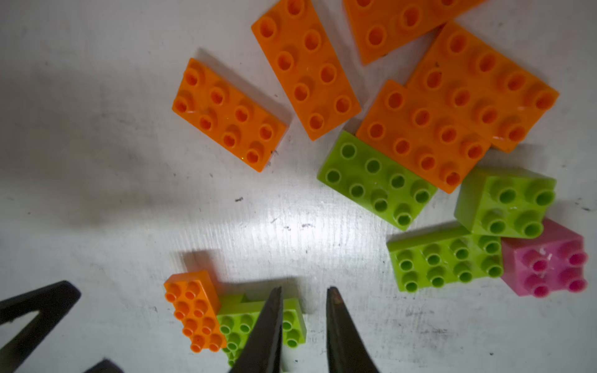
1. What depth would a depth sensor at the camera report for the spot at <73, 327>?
The estimated depth of the spot at <73, 327> from the camera is 20.8 cm.
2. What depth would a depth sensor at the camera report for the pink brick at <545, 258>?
The estimated depth of the pink brick at <545, 258> from the camera is 11.2 cm.
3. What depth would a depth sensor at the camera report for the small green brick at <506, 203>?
The estimated depth of the small green brick at <506, 203> from the camera is 10.6 cm.
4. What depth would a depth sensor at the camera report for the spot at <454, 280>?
The estimated depth of the spot at <454, 280> from the camera is 13.7 cm.
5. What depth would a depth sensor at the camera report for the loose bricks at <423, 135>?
The estimated depth of the loose bricks at <423, 135> from the camera is 11.3 cm.
